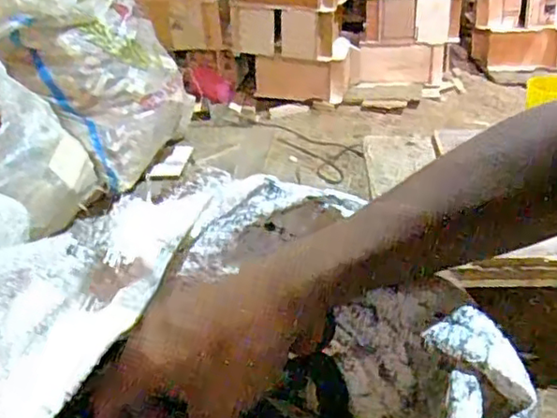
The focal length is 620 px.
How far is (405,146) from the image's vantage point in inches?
44.29

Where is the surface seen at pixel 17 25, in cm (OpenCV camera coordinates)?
(-43.3, -30.7, 109.6)

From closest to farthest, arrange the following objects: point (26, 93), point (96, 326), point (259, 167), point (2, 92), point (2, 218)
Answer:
point (96, 326) < point (2, 218) < point (2, 92) < point (26, 93) < point (259, 167)

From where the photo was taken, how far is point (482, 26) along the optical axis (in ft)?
6.037

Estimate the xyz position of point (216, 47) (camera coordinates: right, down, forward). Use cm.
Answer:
(-16.3, -44.0, 171.4)

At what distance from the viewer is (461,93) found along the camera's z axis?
176.8 centimetres

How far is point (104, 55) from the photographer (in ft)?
3.838

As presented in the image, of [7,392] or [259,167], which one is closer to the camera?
[7,392]

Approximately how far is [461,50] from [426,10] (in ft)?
0.673

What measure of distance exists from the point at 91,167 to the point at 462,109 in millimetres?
1039

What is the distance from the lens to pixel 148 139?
1209 mm

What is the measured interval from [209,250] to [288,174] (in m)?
1.048

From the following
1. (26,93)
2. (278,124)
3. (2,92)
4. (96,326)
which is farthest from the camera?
(278,124)

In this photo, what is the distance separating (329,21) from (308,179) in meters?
0.505

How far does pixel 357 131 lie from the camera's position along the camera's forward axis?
5.147ft

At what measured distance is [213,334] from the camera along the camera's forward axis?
0.398 meters

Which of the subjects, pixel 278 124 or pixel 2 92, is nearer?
pixel 2 92

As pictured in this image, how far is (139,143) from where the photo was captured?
119.8cm

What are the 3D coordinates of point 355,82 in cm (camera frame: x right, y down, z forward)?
(22.1, -36.0, 175.0)

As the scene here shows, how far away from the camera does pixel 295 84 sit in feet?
5.818

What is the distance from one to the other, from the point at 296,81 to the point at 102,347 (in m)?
1.522

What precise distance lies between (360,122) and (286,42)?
0.299m

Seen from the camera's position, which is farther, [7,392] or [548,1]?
[548,1]
